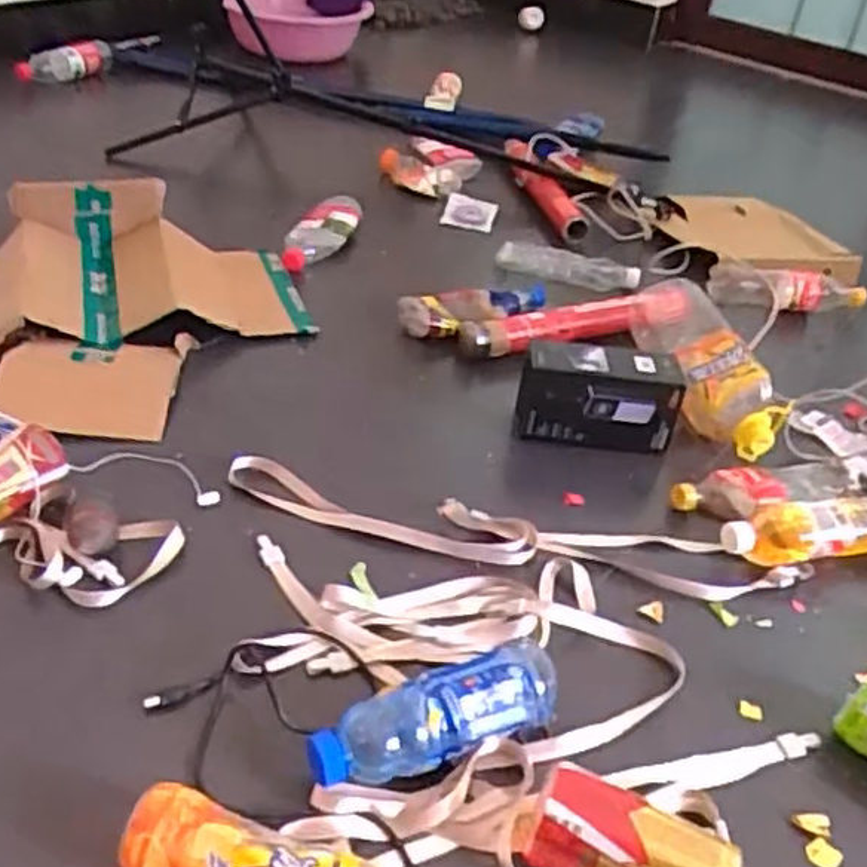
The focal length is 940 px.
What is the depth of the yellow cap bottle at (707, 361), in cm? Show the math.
Opposite edges: (640, 293), (733, 442)
True span ≈ 23.1 cm
Apparent span = sqrt((733 - 640)^2 + (442 - 293)^2) = 176 px
Depth = focal length * true span / apparent span = 940 * 23.1 / 176 = 123.4 cm
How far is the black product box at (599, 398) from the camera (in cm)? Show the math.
Opposite edges: (517, 388), (681, 407)
True span ≈ 19.8 cm
Apparent span = sqrt((681 - 517)^2 + (407 - 388)^2) = 165 px
Depth = focal length * true span / apparent span = 940 * 19.8 / 165 = 112.8 cm
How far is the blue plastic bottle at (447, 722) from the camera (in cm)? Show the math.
Opposite edges: (311, 770), (556, 671)
True span ≈ 21.0 cm
Apparent span = sqrt((556 - 311)^2 + (770 - 671)^2) = 264 px
Depth = focal length * true span / apparent span = 940 * 21.0 / 264 = 74.8 cm
